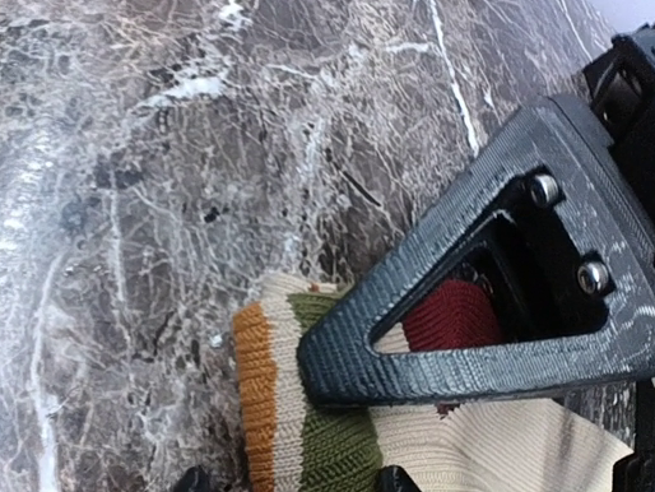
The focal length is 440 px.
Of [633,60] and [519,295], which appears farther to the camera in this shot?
[519,295]

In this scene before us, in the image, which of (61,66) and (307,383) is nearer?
(307,383)

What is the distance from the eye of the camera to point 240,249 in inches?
4.70

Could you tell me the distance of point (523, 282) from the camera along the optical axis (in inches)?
4.19

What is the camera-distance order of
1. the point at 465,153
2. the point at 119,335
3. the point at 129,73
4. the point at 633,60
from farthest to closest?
the point at 465,153 → the point at 129,73 → the point at 119,335 → the point at 633,60

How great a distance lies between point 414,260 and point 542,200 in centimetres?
3.1

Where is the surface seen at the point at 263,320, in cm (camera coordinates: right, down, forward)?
(-1.5, 1.7, 9.7)

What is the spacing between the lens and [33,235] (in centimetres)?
9.3

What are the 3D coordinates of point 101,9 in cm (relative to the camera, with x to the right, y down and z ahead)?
(-7.7, -8.4, 12.3)

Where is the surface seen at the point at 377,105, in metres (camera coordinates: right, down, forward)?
(0.020, -0.056, 0.166)

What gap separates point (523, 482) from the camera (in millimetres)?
132

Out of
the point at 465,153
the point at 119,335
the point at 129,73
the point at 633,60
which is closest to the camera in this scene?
the point at 633,60

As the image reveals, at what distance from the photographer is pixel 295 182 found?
13.5cm

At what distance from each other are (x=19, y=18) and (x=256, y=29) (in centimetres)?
8.7

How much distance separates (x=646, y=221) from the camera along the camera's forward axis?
0.078 m

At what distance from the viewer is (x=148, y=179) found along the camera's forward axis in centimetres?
11.3

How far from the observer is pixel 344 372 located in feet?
0.284

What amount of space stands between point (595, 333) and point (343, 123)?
0.363 feet

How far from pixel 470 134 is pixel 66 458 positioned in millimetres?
196

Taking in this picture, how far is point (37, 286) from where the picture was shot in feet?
0.295

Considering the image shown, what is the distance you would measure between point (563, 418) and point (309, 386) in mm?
132

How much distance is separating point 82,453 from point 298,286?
73 mm

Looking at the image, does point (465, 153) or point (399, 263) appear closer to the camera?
point (399, 263)
